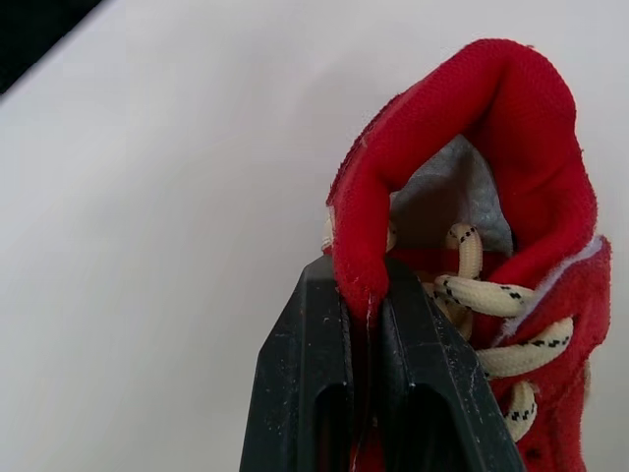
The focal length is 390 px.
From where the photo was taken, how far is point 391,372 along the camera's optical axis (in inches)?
2.40

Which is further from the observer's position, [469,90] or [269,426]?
[469,90]

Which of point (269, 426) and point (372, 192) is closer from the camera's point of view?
point (269, 426)

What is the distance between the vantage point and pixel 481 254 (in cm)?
9.2

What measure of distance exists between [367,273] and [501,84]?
48 millimetres

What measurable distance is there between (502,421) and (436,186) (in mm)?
62

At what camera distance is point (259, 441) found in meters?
0.052

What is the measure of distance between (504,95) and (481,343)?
5.1 centimetres

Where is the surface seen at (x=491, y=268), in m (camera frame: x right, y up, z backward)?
(0.042, -0.009, -0.093)

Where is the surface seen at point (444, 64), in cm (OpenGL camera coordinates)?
(2.6, 3.4, -7.8)

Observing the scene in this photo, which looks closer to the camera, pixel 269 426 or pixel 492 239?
pixel 269 426

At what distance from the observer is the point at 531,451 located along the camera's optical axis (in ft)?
0.280

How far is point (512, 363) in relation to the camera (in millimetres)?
74

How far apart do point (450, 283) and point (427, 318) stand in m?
0.020

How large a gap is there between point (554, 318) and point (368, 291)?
3.9cm

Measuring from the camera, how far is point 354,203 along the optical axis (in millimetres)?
74

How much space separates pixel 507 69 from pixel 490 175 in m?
0.026

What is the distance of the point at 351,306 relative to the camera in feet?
0.221

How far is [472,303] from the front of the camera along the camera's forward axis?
7.8cm

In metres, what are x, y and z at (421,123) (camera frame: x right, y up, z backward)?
(0.021, 0.021, -0.076)

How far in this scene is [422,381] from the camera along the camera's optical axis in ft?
0.186
